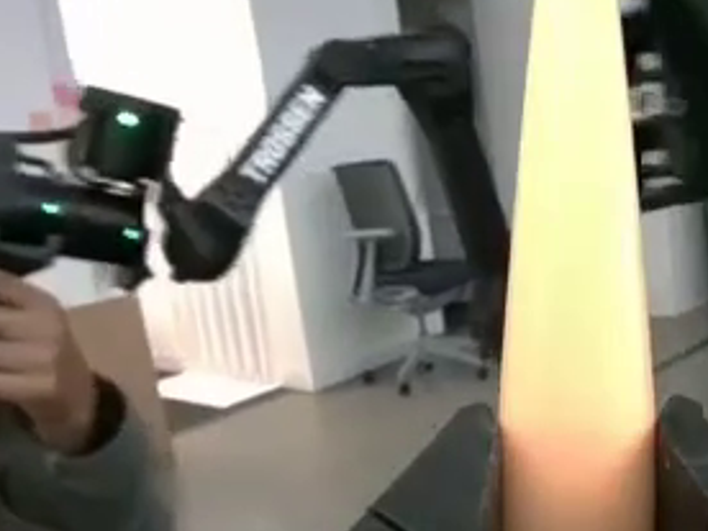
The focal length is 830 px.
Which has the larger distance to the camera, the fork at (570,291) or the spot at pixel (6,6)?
The spot at pixel (6,6).
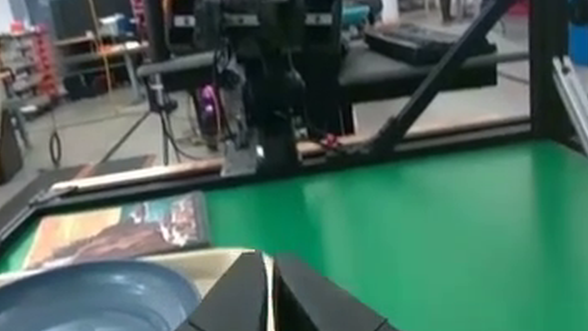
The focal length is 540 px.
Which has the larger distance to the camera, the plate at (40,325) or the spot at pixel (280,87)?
The spot at pixel (280,87).
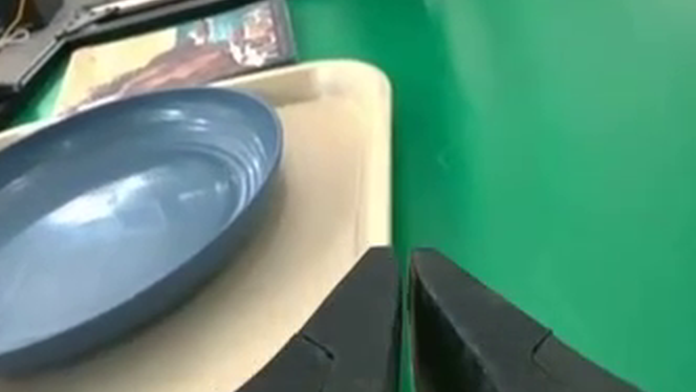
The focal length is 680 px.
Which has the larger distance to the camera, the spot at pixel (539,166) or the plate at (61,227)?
The plate at (61,227).
